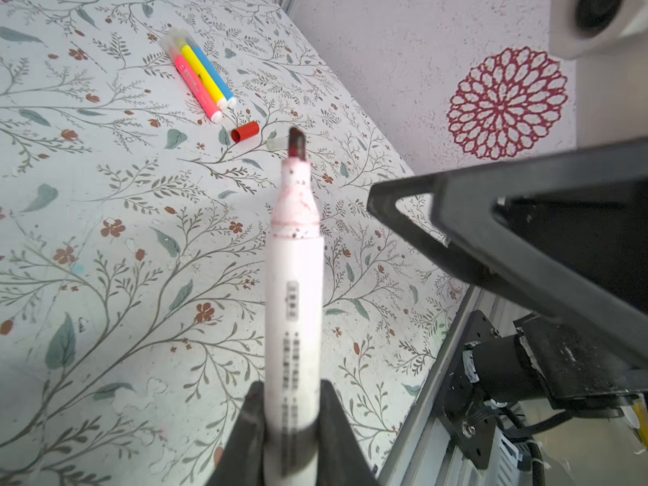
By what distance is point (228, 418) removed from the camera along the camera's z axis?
0.19 metres

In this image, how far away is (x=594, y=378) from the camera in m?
0.26

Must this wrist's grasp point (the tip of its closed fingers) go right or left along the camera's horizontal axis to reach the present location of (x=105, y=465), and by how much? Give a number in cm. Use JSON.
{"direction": "left", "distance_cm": 11.1}

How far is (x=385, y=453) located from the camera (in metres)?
0.25

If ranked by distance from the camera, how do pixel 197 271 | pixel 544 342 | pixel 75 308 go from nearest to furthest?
pixel 75 308, pixel 197 271, pixel 544 342

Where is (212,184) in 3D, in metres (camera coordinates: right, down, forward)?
(-0.119, -0.058, 0.277)

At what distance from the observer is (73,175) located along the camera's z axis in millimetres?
199

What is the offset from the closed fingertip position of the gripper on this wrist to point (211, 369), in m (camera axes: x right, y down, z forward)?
(-0.073, 0.038, 0.103)

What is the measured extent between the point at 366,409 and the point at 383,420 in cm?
2.0

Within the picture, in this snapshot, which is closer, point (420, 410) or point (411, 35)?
point (420, 410)

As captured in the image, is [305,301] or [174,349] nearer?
[305,301]

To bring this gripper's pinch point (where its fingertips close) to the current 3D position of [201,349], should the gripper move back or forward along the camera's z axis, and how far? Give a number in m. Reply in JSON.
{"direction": "forward", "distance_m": 0.105}

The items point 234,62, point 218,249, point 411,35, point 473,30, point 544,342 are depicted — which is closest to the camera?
point 218,249

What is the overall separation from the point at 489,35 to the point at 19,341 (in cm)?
70.3

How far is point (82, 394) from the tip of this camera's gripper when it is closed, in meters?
0.15

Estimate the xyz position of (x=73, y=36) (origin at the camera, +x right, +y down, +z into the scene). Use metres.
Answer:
(-0.270, -0.210, 0.263)

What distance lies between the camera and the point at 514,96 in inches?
20.09

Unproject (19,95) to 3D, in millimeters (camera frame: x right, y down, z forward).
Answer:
(-259, -119, 202)

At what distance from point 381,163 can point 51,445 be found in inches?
20.87

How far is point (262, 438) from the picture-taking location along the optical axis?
63 mm

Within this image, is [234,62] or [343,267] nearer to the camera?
[343,267]

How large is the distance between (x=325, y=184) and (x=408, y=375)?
0.25 meters

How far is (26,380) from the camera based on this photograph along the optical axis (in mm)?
136

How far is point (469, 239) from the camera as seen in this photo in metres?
0.09

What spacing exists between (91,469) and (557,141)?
0.69 metres

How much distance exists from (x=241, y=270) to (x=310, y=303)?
195 mm

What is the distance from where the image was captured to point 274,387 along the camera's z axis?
6.8cm
